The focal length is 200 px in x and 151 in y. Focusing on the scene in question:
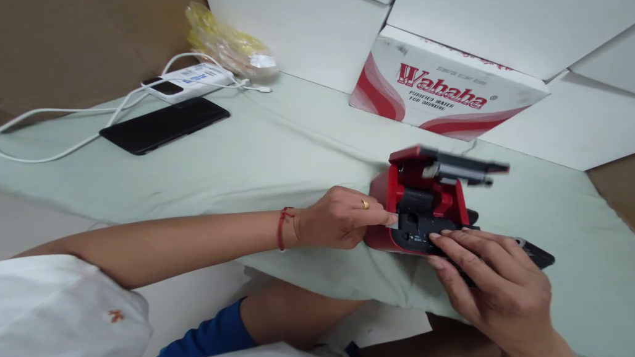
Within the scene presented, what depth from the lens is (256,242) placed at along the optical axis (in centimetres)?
23.6

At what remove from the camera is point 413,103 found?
1.269 feet

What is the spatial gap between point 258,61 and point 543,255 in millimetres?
680

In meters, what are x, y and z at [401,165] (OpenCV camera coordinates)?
(0.123, -0.025, 0.268)

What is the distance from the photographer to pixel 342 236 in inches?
8.10

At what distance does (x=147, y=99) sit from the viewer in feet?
1.269

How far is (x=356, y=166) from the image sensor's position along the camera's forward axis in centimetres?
35.4

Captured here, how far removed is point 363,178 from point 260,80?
14.70 inches

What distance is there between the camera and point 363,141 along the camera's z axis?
407 mm

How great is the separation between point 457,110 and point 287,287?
21.37 inches

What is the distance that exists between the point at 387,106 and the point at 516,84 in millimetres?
230

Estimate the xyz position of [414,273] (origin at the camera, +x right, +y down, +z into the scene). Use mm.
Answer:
(140, 179, 275)

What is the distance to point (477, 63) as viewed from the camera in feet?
0.950

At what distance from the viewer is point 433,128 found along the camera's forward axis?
17.20 inches

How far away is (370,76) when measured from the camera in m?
0.361

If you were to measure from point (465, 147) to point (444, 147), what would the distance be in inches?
2.40

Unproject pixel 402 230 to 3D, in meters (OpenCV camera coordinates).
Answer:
(0.097, 0.078, 0.216)
